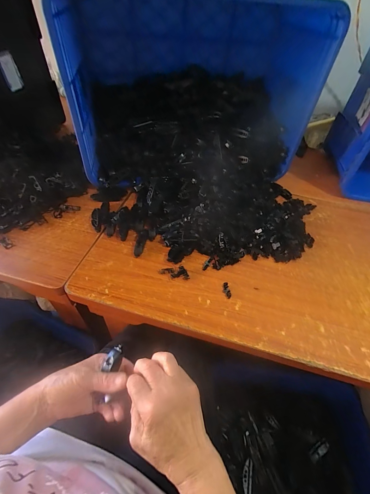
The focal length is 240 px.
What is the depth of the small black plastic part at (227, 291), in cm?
47.8
